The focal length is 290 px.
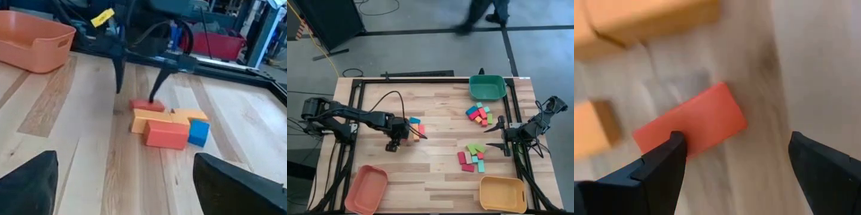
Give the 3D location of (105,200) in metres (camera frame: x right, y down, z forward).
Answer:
(-0.044, 0.106, 0.323)

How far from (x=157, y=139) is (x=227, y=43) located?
300.0 cm

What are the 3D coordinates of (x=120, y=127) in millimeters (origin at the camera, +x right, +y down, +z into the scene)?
(-39, 33, 475)

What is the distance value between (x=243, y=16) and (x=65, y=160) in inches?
138.15

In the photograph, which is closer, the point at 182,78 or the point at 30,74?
the point at 30,74

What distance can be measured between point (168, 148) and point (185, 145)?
1.02 inches

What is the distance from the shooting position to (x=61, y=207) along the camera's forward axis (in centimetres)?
29.7

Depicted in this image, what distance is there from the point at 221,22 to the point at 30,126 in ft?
10.95

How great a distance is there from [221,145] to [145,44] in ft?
0.69

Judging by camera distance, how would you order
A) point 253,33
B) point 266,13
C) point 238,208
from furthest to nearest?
point 253,33 → point 266,13 → point 238,208

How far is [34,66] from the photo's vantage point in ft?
1.89

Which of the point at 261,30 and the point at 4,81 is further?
the point at 261,30

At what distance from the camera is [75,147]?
0.40 meters

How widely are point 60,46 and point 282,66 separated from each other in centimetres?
551.7

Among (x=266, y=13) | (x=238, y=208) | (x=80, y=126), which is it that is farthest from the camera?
(x=266, y=13)

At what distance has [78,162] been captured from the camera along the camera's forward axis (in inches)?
14.58

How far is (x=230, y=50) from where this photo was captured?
326.4cm

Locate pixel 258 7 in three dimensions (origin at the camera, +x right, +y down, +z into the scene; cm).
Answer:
(123.7, -109.2, 341.4)

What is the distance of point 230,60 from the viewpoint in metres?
3.30

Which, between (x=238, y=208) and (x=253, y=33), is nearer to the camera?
(x=238, y=208)

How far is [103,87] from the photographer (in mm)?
596

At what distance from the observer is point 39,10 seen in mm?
847

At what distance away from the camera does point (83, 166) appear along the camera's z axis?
0.37 metres
